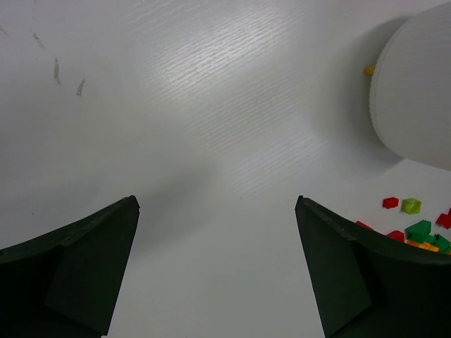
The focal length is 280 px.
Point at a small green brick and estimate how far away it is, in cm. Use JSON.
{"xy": [411, 205], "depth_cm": 33.6}
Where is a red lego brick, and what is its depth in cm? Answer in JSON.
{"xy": [392, 202], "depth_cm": 32.5}
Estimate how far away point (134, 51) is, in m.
0.197
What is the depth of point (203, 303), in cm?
27.9
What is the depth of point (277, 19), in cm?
22.5
